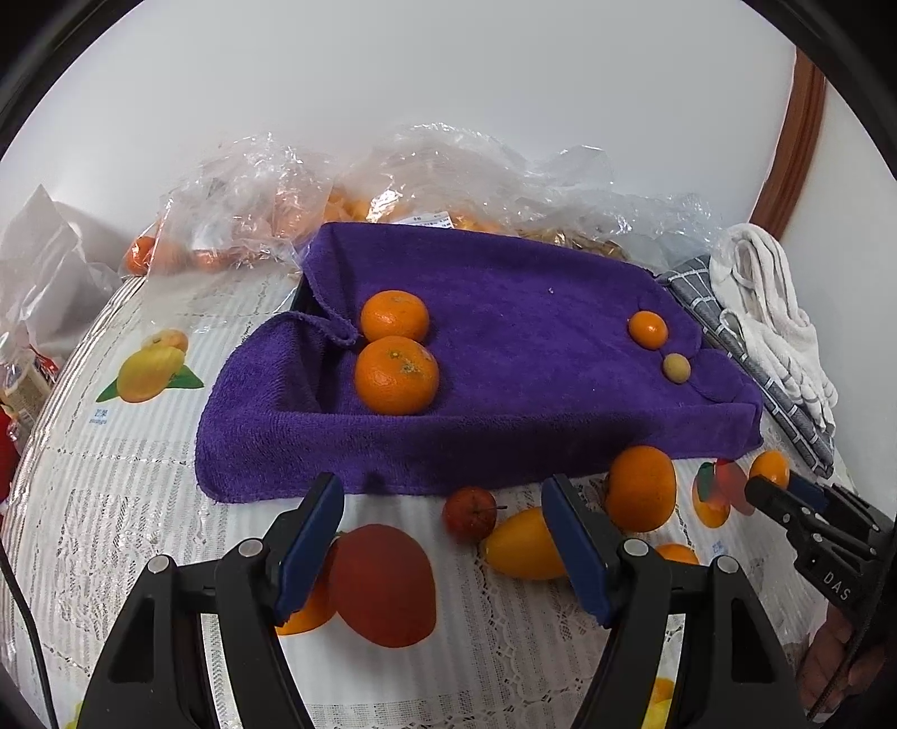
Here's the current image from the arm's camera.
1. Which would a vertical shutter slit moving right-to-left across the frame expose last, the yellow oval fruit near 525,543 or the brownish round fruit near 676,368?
The yellow oval fruit
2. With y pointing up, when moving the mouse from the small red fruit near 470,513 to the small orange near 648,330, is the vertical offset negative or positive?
Positive
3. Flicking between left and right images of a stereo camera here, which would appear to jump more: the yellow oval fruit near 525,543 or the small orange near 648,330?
The yellow oval fruit
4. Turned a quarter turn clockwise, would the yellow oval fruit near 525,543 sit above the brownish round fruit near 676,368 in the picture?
Yes
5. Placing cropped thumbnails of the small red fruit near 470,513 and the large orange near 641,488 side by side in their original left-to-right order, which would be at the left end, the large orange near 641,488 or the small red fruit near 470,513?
The small red fruit
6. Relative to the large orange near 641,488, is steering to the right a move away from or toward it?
Toward
